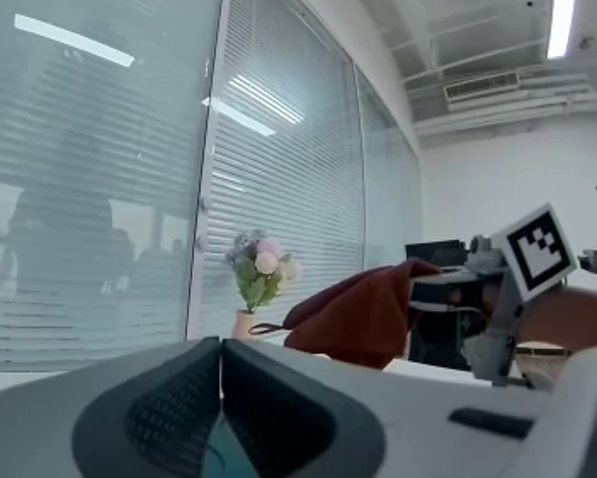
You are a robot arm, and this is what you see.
pixel (119, 182) depth (from camera) - 42.3 centimetres
pixel (119, 346) depth (from camera) - 43.9 centimetres
pixel (0, 271) depth (from camera) - 24.7 centimetres
pixel (244, 327) depth (from camera) - 56.0 centimetres
pixel (111, 43) depth (from camera) - 36.5 centimetres
